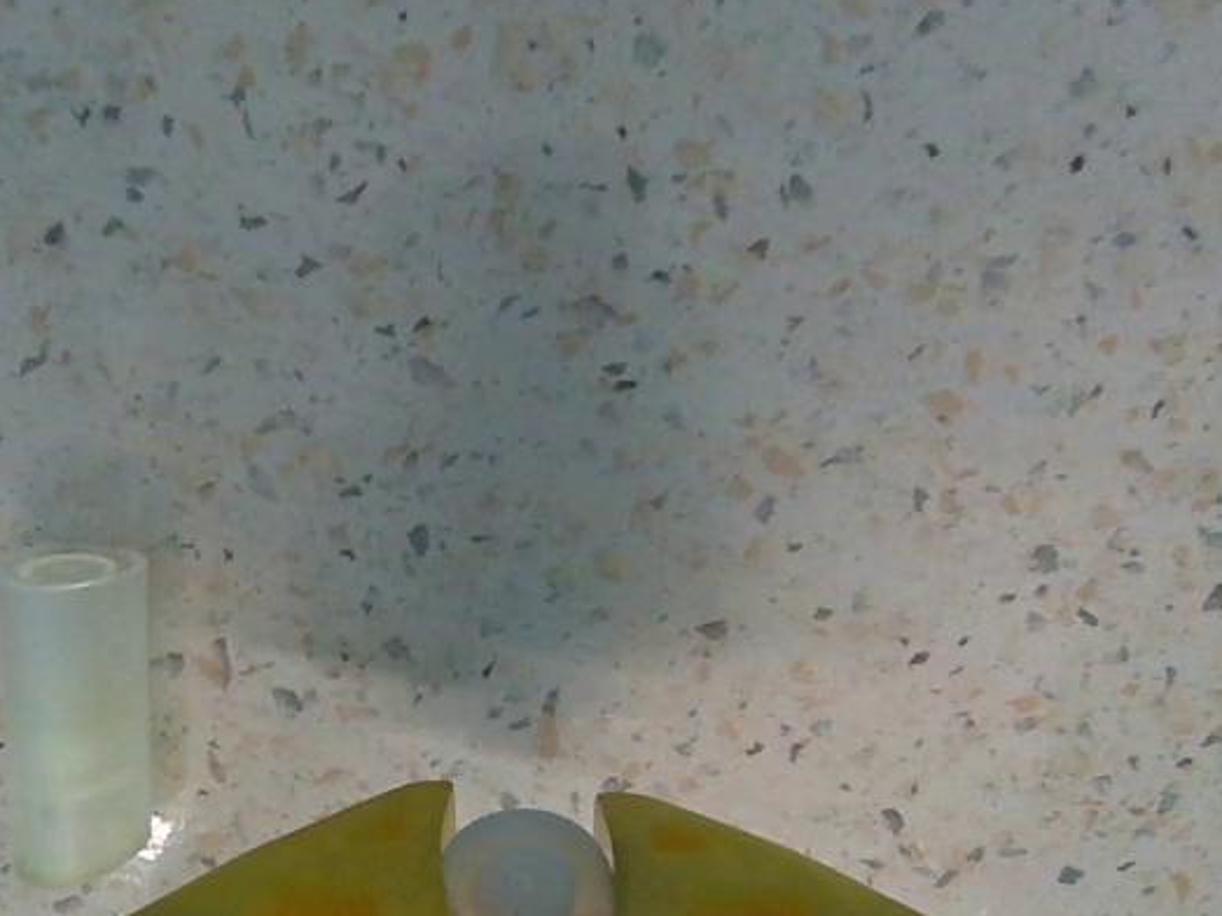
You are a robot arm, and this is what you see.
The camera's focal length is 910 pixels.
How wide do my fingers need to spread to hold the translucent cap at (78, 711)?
1.8 cm.
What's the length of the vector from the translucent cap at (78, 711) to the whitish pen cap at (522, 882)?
6.7 cm.
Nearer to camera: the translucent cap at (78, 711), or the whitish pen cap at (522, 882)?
The whitish pen cap.
